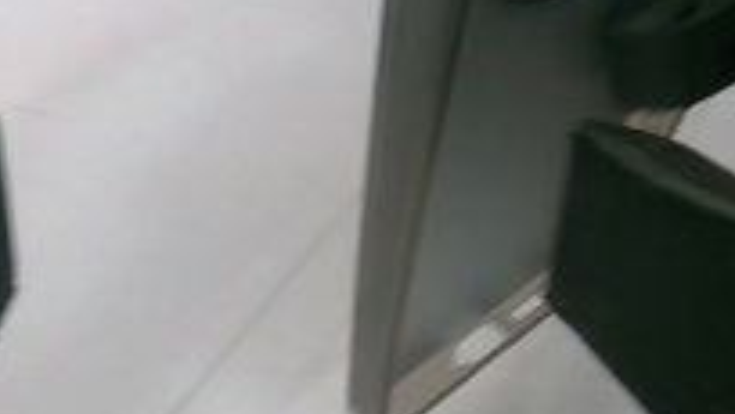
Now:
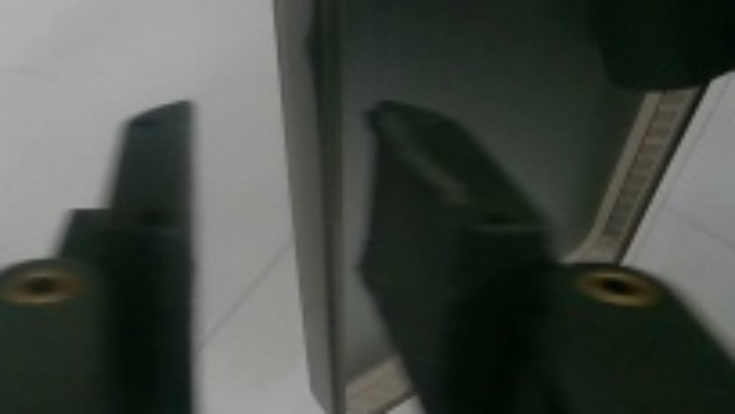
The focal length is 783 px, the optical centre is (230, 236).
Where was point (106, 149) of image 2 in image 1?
[106, 187]
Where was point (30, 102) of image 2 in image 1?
[31, 140]
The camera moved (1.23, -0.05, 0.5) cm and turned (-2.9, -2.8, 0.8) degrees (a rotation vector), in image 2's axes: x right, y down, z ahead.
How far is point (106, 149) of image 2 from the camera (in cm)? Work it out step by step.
Same point in image 1: (106, 187)
Lens distortion: small
Corrected for the turn = (106, 187) rotated by (2.9, 2.8, -0.8) degrees = (144, 149)
Shift in x = 144 - 106 = 38 px
Pixels from centre = 144 - 230 = -86 px
Depth = (focal length * move right - pixels from centre * move ahead) / shift = (783 * 1.23 - (-86) * 0.5) / 38 = (963.09 - (-43)) / 38 = 1006.09 / 38 = 26.5 cm
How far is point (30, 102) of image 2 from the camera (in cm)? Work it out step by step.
Same point in image 1: (31, 140)
Lens distortion: small
Corrected for the turn = (31, 140) rotated by (2.9, 2.8, -0.8) degrees = (68, 103)
Shift in x = 68 - 30 = 38 px
Pixels from centre = 68 - 230 = -162 px
Depth = (focal length * move right - pixels from centre * move ahead) / shift = (783 * 1.23 - (-162) * 0.5) / 38 = (963.09 - (-81)) / 38 = 1044.09 / 38 = 27.5 cm
